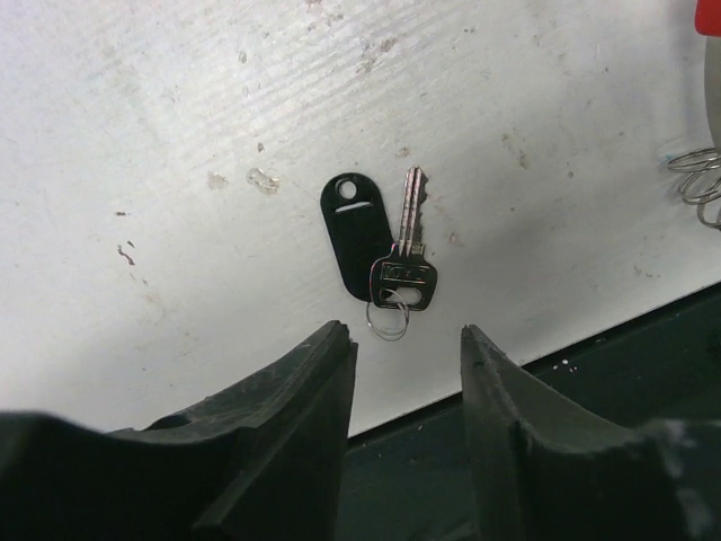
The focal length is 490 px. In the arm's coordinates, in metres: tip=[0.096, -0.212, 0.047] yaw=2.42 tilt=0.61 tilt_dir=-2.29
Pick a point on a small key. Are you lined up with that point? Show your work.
Small key: pixel (401, 269)
Going straight down, the gripper lands at: (408, 294)
Offset right in the image ≈ -0.002 m
Offset up in the image ≈ 0.010 m
Image right, in the arm's axes = (cos(yaw), sin(yaw)) = (cos(2.42), sin(2.42)) = (-0.751, 0.661)
Image up, in the arm's axes = (-sin(yaw), cos(yaw)) = (-0.661, -0.751)
Move = offset right · image right + offset up · image up = -0.002 · (-0.751, 0.661) + 0.010 · (-0.661, -0.751) = (-0.005, -0.009) m
New position = tip + move = (0.096, -0.212) + (-0.005, -0.009) = (0.091, -0.221) m
Length of the move = √((-0.005)² + (-0.009)²) = 0.010 m
Lined up (within 0.02 m)? 0.010 < 0.02, so yes
